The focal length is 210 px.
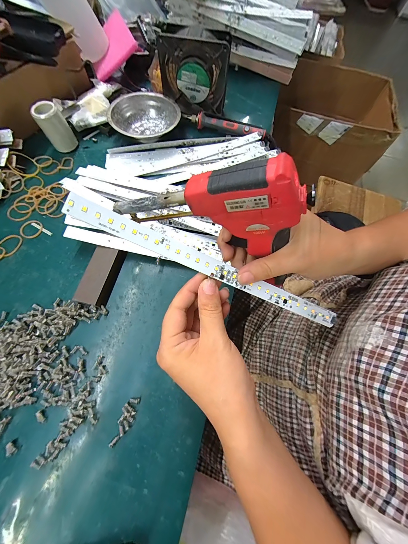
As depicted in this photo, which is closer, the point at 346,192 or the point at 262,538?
the point at 262,538

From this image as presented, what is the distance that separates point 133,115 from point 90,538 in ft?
1.998

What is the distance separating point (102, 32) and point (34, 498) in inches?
29.59

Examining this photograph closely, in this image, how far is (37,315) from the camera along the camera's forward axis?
0.267m

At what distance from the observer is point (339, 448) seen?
0.598 ft

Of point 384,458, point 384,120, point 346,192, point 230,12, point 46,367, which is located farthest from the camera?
point 384,120

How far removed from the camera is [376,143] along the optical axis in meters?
0.791

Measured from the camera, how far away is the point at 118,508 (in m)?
0.207

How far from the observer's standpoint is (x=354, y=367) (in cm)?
18.8

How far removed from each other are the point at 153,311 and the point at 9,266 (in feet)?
0.715

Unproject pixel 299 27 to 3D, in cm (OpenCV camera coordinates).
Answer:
(19.5, -49.9, 42.3)

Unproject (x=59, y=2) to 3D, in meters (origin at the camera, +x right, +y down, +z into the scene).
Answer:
(-0.255, -0.477, 0.367)

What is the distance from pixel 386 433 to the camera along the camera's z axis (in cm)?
15.4

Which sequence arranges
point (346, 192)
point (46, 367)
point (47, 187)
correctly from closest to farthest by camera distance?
point (46, 367), point (47, 187), point (346, 192)

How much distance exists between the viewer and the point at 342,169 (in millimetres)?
923

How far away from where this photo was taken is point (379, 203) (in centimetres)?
66.6

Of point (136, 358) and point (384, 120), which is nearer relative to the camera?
point (136, 358)

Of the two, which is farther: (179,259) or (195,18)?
(195,18)

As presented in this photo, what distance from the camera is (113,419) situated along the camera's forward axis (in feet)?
0.766

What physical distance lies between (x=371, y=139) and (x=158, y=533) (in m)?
1.167

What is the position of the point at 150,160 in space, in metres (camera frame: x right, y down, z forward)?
(-0.098, -0.205, 0.381)

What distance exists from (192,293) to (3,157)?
39.7 centimetres

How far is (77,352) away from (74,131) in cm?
39.8
